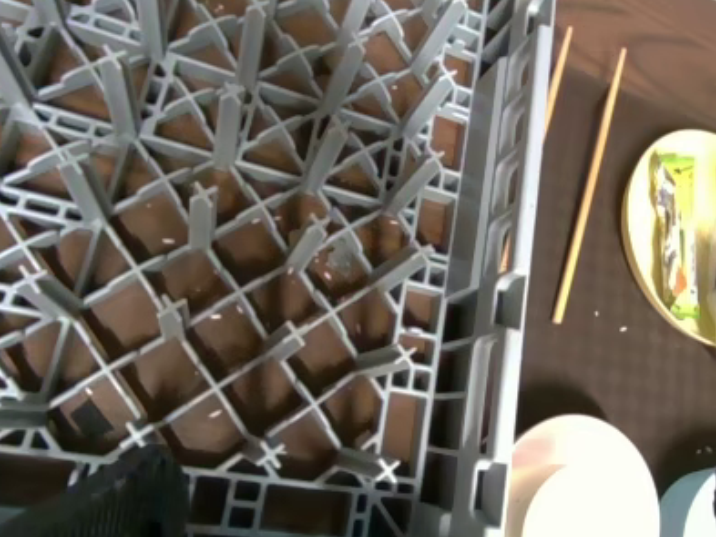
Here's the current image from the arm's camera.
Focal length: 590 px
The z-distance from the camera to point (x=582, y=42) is 47.9 centimeters.
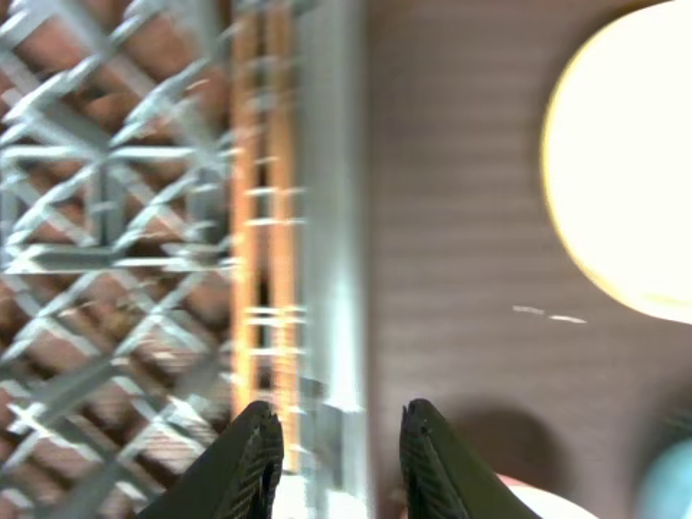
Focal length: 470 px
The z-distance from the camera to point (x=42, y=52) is 22.5 centimeters.
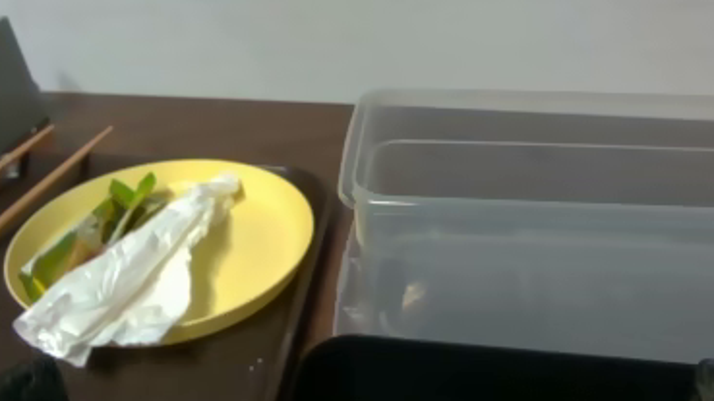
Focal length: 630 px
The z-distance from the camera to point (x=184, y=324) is 32.6 centimeters.
